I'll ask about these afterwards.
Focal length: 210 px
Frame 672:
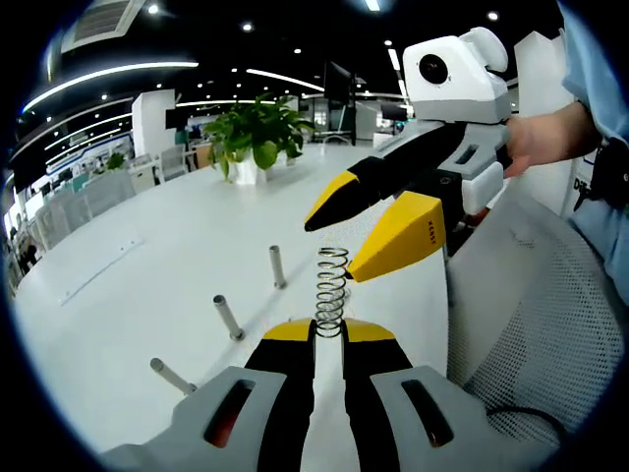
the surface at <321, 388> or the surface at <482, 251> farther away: the surface at <482, 251>
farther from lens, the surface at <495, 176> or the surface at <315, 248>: the surface at <315, 248>
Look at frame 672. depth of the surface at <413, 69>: 108 millimetres
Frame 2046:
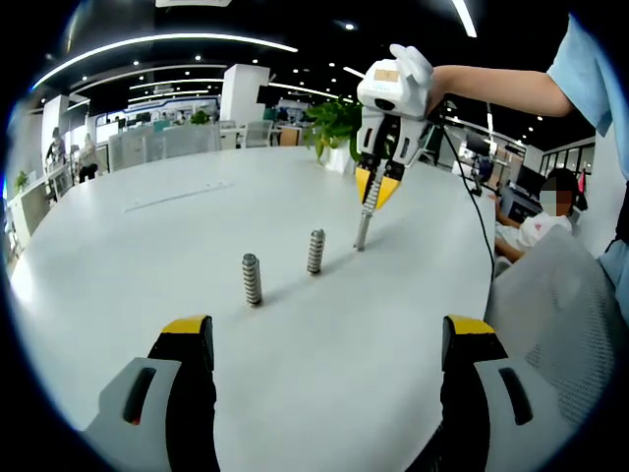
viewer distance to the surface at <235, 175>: 563 millimetres
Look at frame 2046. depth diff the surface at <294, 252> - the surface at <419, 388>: 154 millimetres
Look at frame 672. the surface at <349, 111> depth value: 1654 millimetres
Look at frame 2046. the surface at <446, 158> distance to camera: 4757 millimetres
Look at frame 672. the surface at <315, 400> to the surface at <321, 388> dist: 12 millimetres
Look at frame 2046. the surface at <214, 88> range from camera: 4411 millimetres
